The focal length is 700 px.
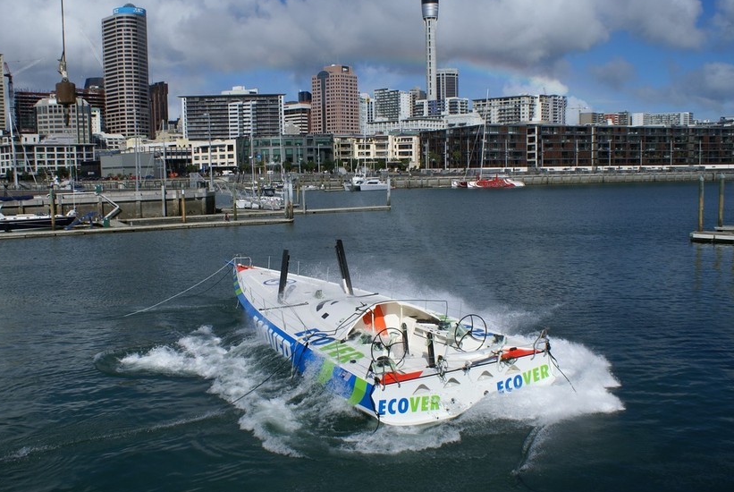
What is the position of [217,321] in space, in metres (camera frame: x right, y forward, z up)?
(-5.49, 25.33, -2.78)

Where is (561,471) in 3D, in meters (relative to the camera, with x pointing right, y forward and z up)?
(3.56, 12.91, -4.14)

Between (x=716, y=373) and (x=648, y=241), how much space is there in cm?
3322

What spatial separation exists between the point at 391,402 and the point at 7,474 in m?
7.55

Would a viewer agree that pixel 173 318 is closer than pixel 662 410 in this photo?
No

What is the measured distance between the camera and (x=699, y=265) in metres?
37.5

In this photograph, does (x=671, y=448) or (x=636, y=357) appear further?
(x=636, y=357)

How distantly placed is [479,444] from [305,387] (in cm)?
487

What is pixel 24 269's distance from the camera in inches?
1498

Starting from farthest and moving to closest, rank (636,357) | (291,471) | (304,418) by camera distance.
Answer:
(636,357) > (304,418) > (291,471)

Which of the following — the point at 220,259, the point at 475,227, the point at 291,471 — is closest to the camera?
the point at 291,471

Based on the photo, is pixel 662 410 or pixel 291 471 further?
pixel 662 410

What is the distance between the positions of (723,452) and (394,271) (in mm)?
23006

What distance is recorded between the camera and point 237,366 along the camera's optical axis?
1964 cm

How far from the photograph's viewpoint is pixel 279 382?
1791cm

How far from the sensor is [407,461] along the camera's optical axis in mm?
13260

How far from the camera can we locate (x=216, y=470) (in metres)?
13.1

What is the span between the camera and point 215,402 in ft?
54.9

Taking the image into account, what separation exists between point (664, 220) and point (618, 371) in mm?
55477

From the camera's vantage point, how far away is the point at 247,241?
169ft

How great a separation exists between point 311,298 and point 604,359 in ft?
28.6

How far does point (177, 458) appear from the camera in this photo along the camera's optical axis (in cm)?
1373

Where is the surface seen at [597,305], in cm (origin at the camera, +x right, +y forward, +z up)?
(887, 2730, -230)
